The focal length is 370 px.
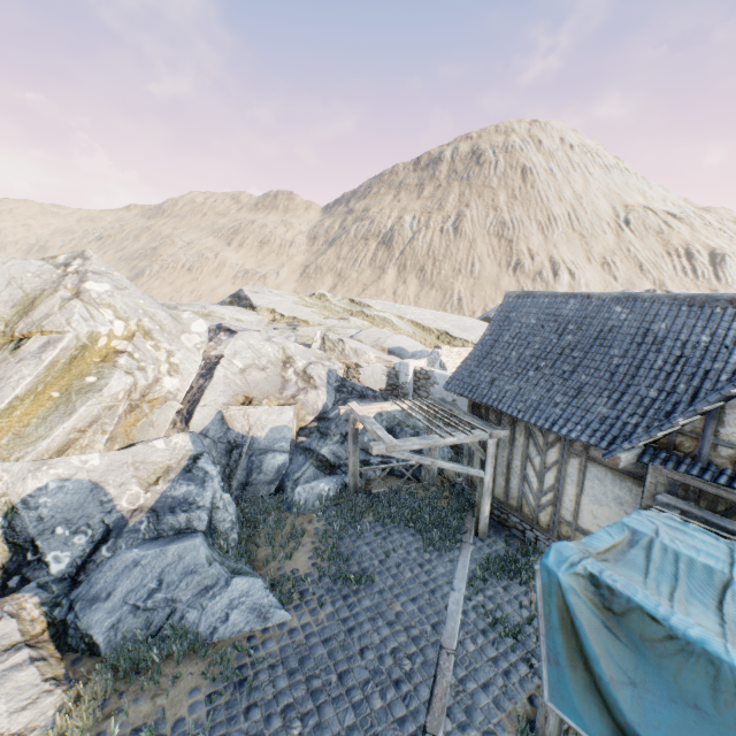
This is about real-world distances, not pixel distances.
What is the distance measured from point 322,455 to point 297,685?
7.17 meters

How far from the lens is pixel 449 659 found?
6520mm

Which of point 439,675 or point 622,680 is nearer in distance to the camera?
point 622,680

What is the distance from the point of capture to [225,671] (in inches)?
239

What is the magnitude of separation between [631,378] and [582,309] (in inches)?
101

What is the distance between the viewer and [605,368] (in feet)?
28.1

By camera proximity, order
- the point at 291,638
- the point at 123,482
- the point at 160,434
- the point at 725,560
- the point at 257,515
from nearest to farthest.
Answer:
the point at 725,560 < the point at 291,638 < the point at 123,482 < the point at 257,515 < the point at 160,434

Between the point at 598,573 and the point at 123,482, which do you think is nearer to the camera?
the point at 598,573

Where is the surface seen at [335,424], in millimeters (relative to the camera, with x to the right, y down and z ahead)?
(-1241, 2156, 13938)

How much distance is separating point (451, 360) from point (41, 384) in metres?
19.0

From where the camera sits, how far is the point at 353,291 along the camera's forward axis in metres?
65.9

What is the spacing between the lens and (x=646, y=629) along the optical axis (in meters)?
3.90

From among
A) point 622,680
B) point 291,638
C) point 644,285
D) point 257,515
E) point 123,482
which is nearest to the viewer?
point 622,680

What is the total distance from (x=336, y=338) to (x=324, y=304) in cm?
1001

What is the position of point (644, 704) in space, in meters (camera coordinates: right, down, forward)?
(2.82, 3.43, 3.76)

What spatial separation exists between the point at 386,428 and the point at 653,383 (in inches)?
341

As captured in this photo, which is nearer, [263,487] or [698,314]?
[698,314]

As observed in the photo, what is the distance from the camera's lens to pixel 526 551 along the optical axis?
9.18m

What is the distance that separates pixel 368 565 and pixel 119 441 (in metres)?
8.34

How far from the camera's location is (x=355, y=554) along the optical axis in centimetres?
909

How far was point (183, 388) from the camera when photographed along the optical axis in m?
12.3

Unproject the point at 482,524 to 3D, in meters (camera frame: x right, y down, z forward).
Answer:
(3.02, 4.15, 9.73)

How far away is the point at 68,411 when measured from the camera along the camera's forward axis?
32.3 feet
